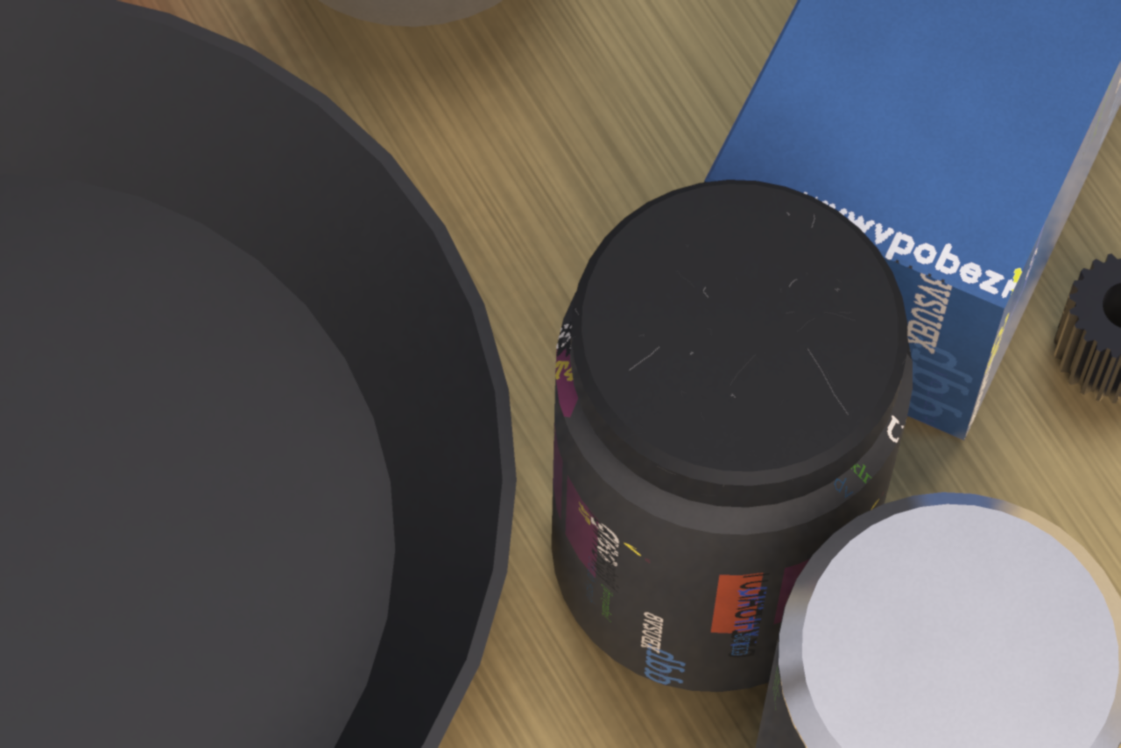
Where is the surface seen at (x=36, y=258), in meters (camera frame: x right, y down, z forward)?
(-0.121, -0.027, 0.780)

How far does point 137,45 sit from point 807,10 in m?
0.152

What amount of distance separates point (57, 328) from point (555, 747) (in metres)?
0.150

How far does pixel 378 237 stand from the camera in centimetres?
75.2

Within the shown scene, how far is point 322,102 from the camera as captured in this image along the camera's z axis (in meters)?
0.751

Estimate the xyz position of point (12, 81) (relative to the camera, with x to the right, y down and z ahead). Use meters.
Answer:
(-0.125, -0.067, 0.774)

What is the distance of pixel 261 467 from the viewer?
0.760 meters

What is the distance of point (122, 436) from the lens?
762 mm

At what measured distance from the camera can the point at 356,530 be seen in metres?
0.754

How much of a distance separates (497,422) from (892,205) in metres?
0.095

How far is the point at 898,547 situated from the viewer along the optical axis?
0.627 meters

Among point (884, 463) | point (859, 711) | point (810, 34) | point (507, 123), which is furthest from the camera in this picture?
point (507, 123)

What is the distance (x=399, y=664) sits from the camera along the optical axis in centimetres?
72.8

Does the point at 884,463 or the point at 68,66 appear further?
the point at 68,66

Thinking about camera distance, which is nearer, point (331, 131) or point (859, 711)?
point (859, 711)

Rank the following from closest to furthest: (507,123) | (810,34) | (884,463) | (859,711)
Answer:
(859,711), (884,463), (810,34), (507,123)

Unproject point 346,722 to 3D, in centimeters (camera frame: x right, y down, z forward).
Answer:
(-4.6, 7.6, 73.5)

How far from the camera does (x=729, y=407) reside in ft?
2.102

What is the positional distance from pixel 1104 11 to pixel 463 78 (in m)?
0.159

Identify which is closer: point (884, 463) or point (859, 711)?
point (859, 711)

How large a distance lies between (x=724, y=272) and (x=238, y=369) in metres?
0.158

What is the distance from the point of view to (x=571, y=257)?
786mm

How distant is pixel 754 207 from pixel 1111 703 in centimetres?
11.9
